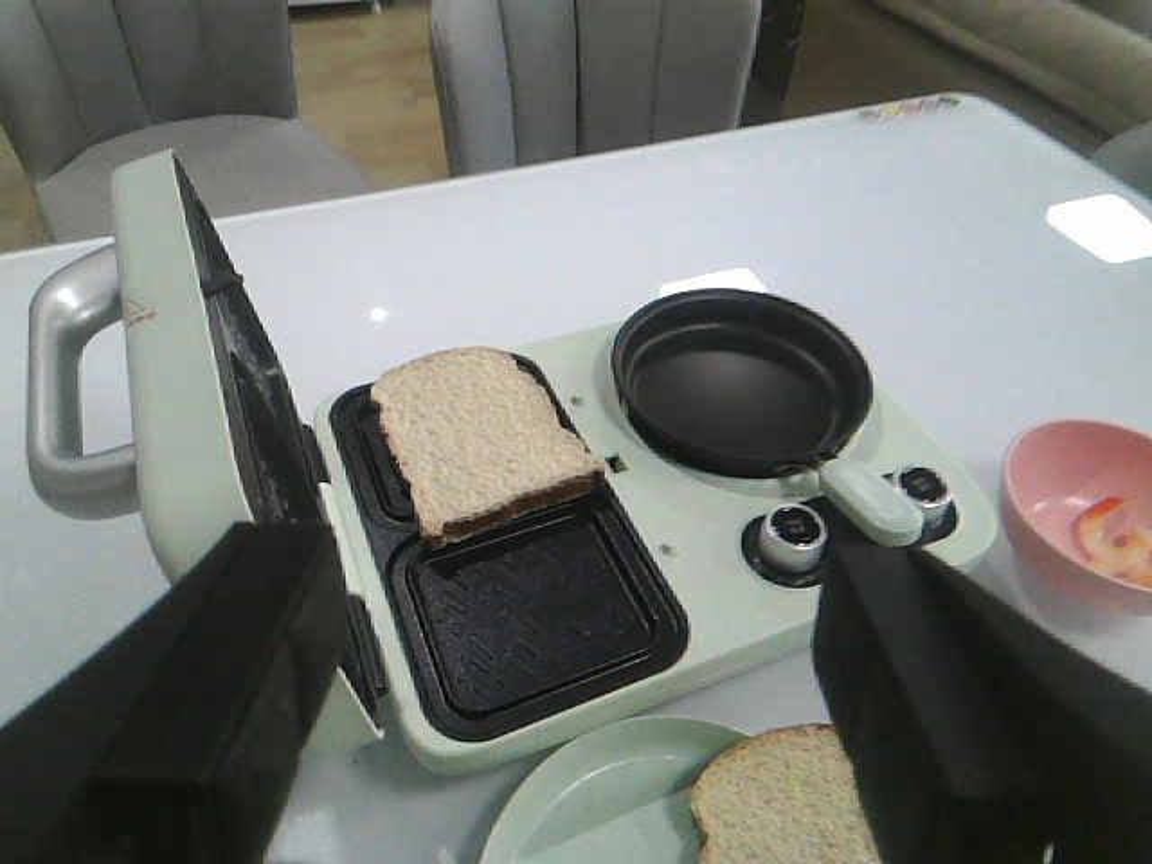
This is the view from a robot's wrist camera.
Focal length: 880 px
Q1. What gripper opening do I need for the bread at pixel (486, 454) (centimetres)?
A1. About 9.8 centimetres.

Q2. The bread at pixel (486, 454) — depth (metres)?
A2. About 0.500 metres.

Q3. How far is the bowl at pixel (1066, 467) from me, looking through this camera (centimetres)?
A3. About 57.0 centimetres.

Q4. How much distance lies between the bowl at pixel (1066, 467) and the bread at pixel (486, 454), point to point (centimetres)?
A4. About 37.1 centimetres.

